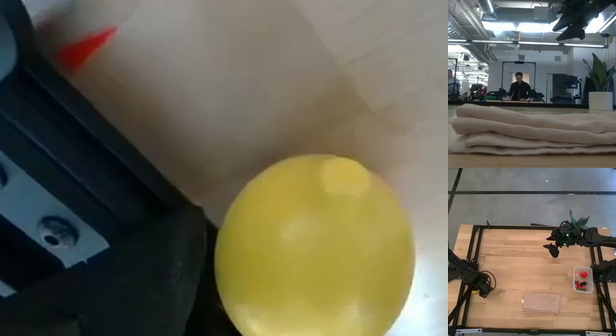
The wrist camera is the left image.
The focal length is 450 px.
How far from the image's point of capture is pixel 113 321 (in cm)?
7.6

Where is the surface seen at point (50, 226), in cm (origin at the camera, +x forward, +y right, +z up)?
(10.7, -3.8, -1.3)

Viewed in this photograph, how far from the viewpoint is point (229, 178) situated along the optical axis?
0.414 ft

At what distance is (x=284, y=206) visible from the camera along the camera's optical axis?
0.289 feet

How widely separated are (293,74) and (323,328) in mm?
54

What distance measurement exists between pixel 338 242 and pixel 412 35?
0.04 metres

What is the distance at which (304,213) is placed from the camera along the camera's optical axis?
0.282 feet

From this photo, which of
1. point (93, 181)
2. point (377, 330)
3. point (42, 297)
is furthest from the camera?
point (93, 181)

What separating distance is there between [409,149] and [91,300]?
3.07 inches

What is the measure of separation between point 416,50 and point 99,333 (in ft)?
0.26

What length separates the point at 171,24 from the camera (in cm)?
10.0

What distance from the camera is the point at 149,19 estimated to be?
0.10 meters

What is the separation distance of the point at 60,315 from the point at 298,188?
46 mm

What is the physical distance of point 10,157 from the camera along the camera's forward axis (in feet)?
0.33

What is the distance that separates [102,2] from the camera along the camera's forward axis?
100mm

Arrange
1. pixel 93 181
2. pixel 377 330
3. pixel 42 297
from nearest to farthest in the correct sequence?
1. pixel 42 297
2. pixel 377 330
3. pixel 93 181

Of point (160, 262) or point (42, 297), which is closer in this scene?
point (42, 297)

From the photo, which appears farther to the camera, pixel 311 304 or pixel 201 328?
pixel 201 328

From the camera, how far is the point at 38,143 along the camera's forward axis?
0.10 m

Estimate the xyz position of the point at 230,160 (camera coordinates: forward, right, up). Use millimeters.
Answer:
(122, 2, 2)

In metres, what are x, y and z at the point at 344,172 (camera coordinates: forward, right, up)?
(0.089, 0.024, -0.001)

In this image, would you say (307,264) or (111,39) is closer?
(307,264)

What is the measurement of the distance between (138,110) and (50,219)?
33 millimetres
